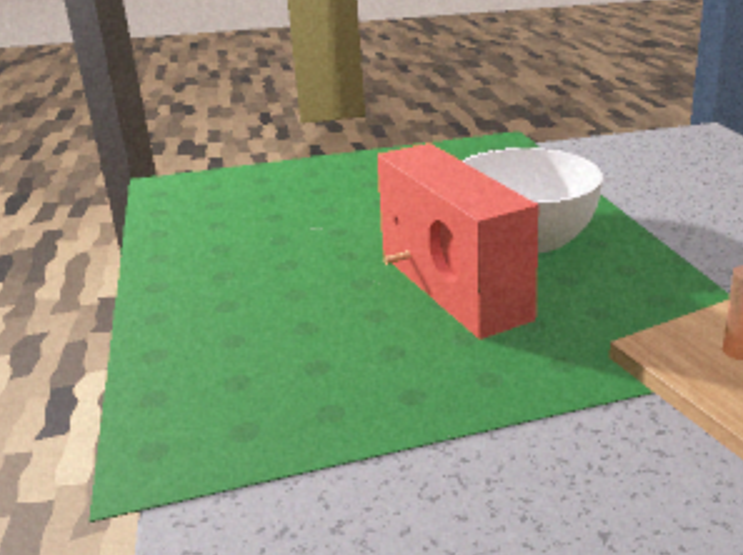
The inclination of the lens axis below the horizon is 28 degrees.
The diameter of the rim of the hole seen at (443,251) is 1.4 inches.
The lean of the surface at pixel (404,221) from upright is 0 degrees.
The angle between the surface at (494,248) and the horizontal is 90 degrees.
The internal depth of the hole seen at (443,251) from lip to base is 0.3 inches.
